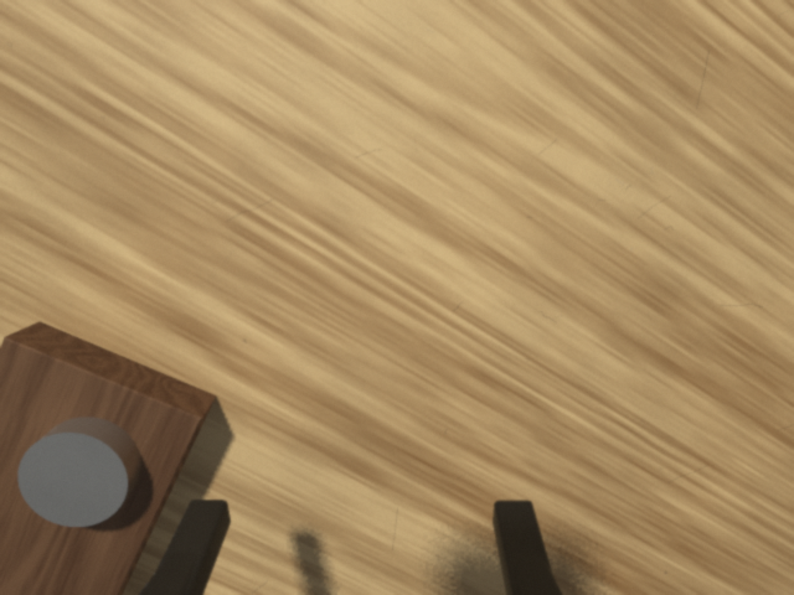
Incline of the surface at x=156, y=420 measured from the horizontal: 0 deg
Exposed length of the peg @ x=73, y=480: 0.4 in
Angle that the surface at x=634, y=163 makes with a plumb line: 90 deg
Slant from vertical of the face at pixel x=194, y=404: 0 deg
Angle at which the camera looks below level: 77 deg
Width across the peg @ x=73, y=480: 1.2 in
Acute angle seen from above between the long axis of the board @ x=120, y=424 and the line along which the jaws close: 62 deg
